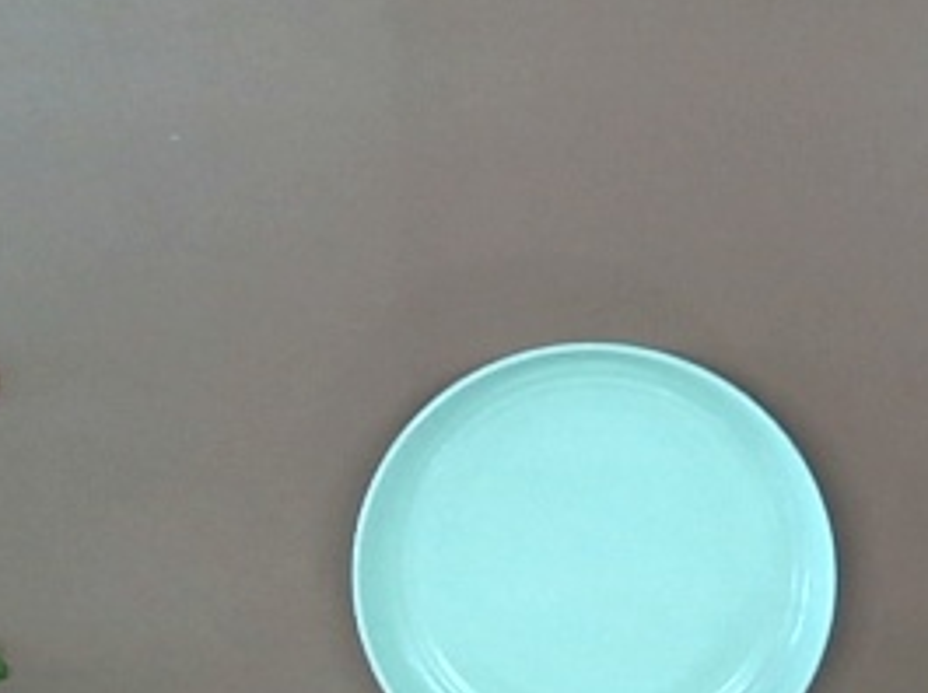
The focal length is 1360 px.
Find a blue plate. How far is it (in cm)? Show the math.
Pixel: (593, 575)
Edge pixels: (355, 577), (835, 577)
Size in the image = 835 - 355 = 480 px
True size ≈ 19.9 cm
Distance from the camera = focal length * true size / size in the image = 1360 * 19.9 / 480 = 56.4 cm
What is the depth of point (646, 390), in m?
0.565
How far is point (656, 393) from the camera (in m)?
0.564
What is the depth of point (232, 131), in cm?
55.8
